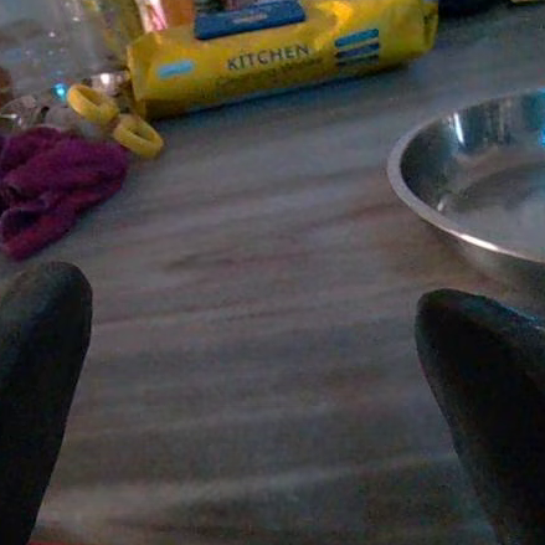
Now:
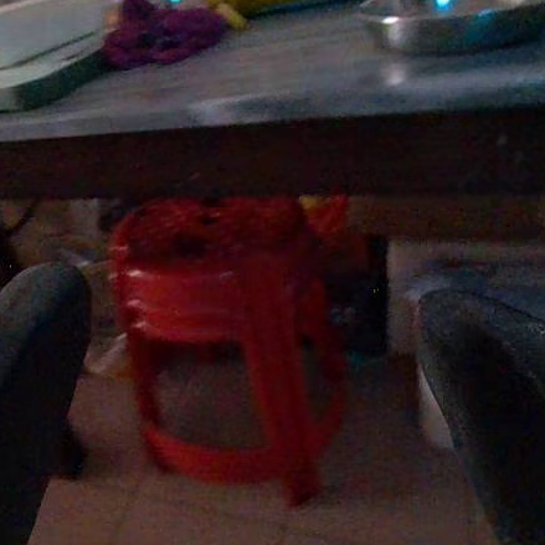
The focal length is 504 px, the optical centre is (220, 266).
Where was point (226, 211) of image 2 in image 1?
hidden
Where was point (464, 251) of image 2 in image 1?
hidden
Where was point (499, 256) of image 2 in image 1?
hidden
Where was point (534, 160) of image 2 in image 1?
out of view
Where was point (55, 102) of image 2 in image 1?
out of view
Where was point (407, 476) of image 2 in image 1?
out of view
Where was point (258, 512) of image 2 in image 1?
out of view
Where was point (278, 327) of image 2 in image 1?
out of view
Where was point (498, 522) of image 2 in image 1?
on the gripper
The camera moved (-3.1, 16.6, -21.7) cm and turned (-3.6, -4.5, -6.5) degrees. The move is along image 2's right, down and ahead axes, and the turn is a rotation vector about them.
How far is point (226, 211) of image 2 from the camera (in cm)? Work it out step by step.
Same point in image 1: hidden, so can't triangulate
Depth: about 76.9 cm
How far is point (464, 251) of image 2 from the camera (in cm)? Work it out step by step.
Same point in image 1: hidden, so can't triangulate
Depth: about 86.0 cm
